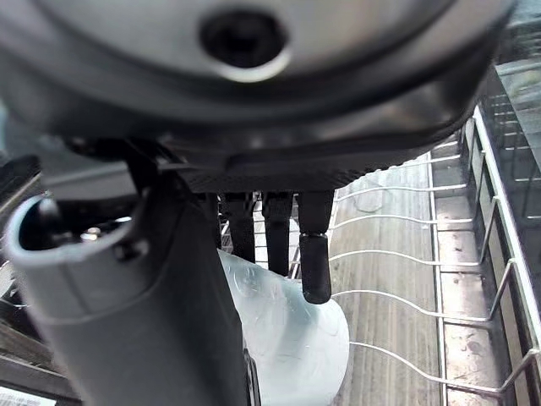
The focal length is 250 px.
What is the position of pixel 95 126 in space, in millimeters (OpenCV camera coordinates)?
(-33, -16, 48)

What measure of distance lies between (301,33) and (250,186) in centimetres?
4.3

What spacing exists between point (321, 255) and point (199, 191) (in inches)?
3.31

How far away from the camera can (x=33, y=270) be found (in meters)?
0.04

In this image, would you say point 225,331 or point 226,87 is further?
point 225,331

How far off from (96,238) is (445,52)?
70 millimetres

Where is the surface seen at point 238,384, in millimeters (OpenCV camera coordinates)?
(-9, 50, 74)

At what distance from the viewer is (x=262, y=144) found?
0.06m

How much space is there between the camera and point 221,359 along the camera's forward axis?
0.07 meters

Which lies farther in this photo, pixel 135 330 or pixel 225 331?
pixel 225 331

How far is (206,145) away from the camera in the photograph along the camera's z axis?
5.5cm

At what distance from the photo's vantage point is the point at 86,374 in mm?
52

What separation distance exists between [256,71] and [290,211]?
9.7 cm

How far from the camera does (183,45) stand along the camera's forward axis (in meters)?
0.04

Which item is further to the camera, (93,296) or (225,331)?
(225,331)

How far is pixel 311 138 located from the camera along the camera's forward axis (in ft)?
0.18

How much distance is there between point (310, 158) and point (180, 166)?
0.03 meters

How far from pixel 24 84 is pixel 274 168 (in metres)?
0.05

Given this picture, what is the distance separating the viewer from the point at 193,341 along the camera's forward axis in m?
0.06

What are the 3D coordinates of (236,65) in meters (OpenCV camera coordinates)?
(-0.006, -0.026, 0.046)

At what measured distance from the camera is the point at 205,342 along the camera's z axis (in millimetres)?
60
